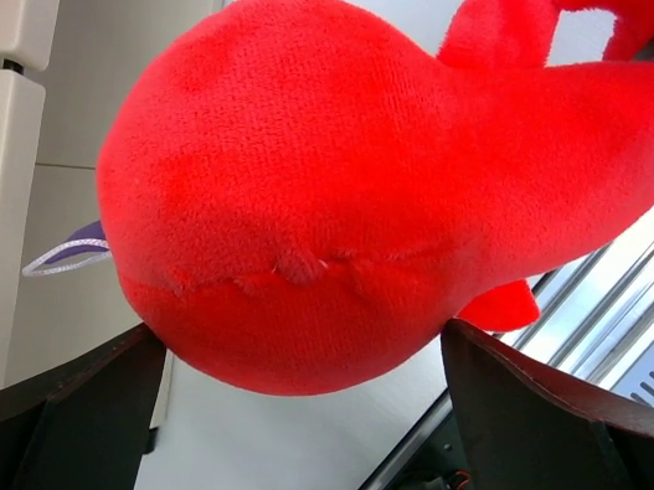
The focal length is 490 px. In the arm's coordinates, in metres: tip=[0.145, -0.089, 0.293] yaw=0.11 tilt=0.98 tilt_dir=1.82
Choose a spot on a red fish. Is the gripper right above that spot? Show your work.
Red fish: at (323, 190)
Going straight down, the gripper lands at: (301, 333)
Gap right in the picture ≈ 0.016 m
Gap up in the picture ≈ 0.031 m
Picture right, in the arm's axes = (cos(yaw), sin(yaw)) = (cos(0.11), sin(0.11)) = (0.994, 0.110)
Picture up, in the arm's axes = (-sin(yaw), cos(yaw)) = (-0.110, 0.994)
Move = gap right * picture right + gap up * picture up = 0.016 * (0.994, 0.110) + 0.031 * (-0.110, 0.994) = (0.012, 0.033) m
Target = tip + move = (0.145, -0.089) + (0.012, 0.033) = (0.157, -0.056) m
Distance to move = sqrt(0.012^2 + 0.033^2) = 0.035 m
Lined up (within 0.02 m)? 0.035 >= 0.02, so no
